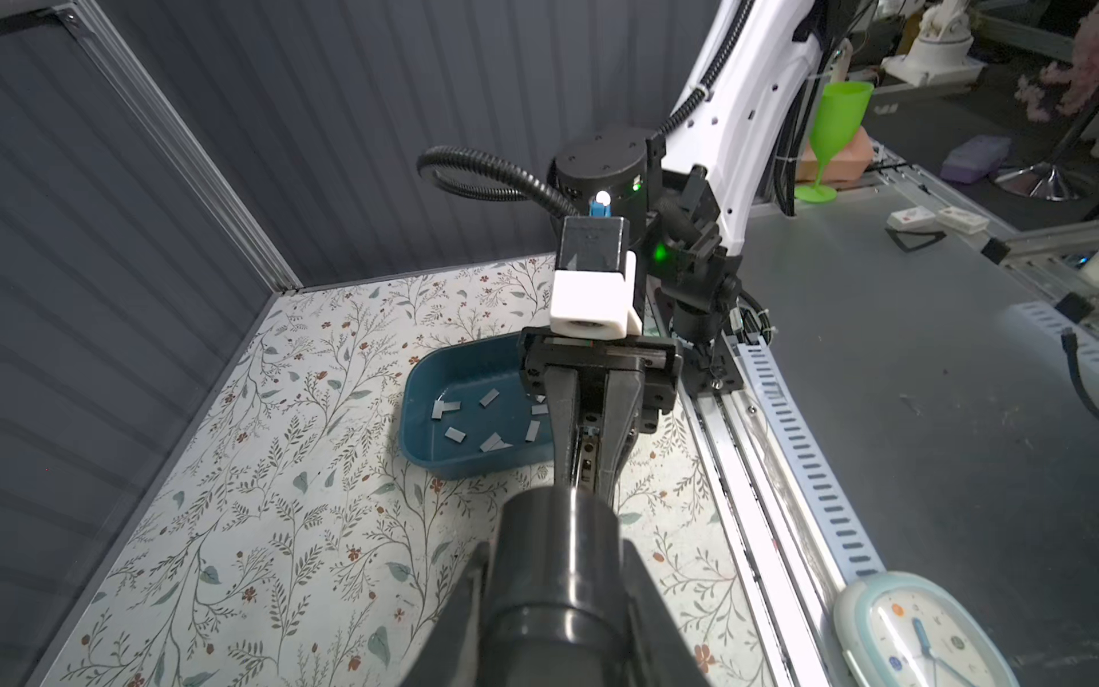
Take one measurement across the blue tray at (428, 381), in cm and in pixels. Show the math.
True size ~ 16.9 cm
Opposite edges: (455, 344), (483, 474)
Apparent size = sqrt((483 - 455)**2 + (474 - 344)**2) = 133 px
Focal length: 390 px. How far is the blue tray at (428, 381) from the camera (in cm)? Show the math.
Depth = focal length * true size / apparent size = 390 * 16.9 / 133 = 49.6 cm
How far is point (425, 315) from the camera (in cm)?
67.2
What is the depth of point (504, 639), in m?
0.062
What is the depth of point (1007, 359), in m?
0.470
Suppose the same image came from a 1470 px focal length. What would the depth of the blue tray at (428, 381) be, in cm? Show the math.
Depth = focal length * true size / apparent size = 1470 * 16.9 / 133 = 186.8 cm
